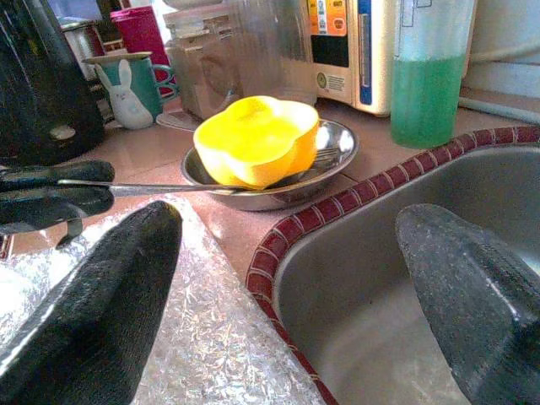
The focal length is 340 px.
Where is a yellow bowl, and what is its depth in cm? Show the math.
Location: (255, 138)
Endpoints: (203, 165), (318, 115)
Apparent size = √((318 − 203)² + (165 − 115)²) = 125 px
Actual size ≈ 10.4 cm
Distance = focal length × actual size ÷ apparent size = 340 × 10.4 ÷ 125 = 28.3 cm
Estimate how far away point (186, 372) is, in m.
0.150
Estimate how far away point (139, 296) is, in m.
0.070
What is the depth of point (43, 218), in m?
0.191
